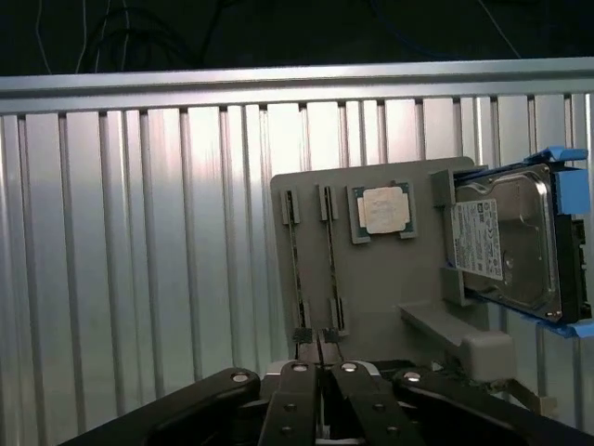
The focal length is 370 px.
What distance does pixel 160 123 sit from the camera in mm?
360

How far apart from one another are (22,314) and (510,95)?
0.539 metres

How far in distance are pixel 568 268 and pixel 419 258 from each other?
14.9 centimetres

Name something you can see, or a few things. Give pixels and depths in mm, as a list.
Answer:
- ram (331,269): 354 mm
- hard drive (506,246): 260 mm
- square silver processor (382,211): 347 mm
- twin stick (296,269): 354 mm
- grey tray (371,297): 360 mm

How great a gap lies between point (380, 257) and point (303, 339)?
0.761 ft

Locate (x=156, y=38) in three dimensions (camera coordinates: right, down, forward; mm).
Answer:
(-451, -610, 1169)

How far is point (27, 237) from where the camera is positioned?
35.5 centimetres

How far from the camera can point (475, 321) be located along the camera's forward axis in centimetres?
36.5

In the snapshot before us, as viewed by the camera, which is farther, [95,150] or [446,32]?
[446,32]

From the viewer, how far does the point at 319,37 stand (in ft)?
3.899

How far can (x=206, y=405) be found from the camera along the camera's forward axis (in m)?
0.088

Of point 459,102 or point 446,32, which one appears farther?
point 446,32

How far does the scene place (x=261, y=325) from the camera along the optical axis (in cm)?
36.3

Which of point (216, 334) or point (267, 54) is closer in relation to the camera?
point (216, 334)

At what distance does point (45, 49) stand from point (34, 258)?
1.179 m

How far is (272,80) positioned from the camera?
36.3 centimetres

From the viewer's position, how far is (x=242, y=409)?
0.095 meters

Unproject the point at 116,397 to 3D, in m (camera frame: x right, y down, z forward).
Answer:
(-0.177, 0.168, 0.357)
